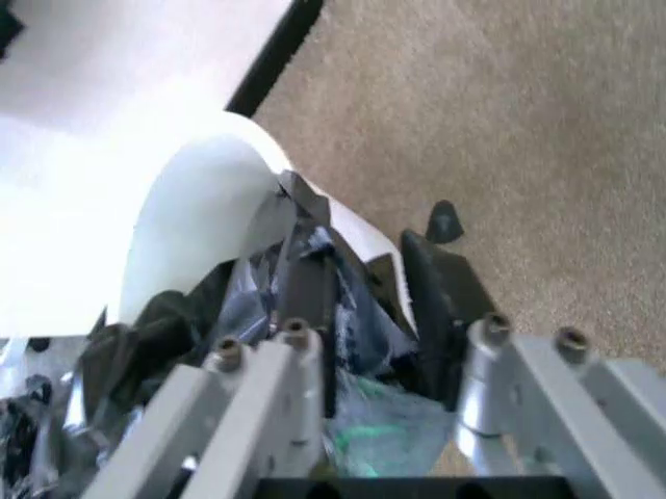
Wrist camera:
Relative to the camera, the bin wall near (199, 199) sits at a depth of 14.0 inches.
Seen from the camera, of the point at (253, 33) and the point at (92, 262) the further one is the point at (92, 262).
Of the point at (289, 115) and the point at (195, 242), the one nearer the lens is the point at (195, 242).
The distance between the lens and the point at (278, 76) is 24.2 inches.
